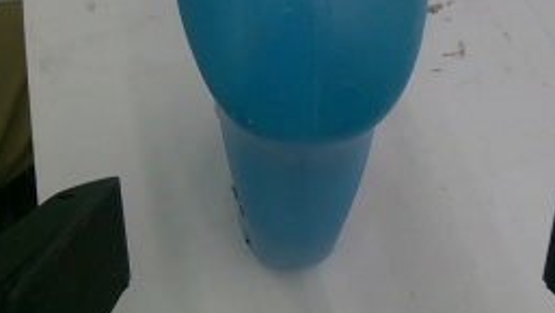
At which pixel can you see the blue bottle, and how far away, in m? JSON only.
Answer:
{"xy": [299, 74], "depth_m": 0.086}

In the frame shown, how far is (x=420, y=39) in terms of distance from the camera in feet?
0.305

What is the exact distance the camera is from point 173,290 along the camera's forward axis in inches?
8.80

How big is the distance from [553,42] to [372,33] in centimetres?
24.9

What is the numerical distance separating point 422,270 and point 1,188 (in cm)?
44.9

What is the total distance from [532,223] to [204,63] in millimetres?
208

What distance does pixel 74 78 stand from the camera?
272 millimetres

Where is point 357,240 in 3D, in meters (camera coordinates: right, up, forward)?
(0.040, -0.042, 0.231)

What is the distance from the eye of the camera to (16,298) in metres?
0.061

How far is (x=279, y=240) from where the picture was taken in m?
0.167

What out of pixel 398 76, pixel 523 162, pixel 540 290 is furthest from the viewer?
pixel 523 162

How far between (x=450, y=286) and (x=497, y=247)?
0.106 feet

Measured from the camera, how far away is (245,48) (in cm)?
8.6

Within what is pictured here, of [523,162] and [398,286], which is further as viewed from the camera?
[523,162]

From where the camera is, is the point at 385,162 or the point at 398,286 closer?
the point at 398,286

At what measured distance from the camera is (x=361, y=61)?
0.086 m

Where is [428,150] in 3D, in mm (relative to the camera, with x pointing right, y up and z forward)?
(82, 3, 251)

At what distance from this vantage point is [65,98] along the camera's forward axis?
10.52 inches
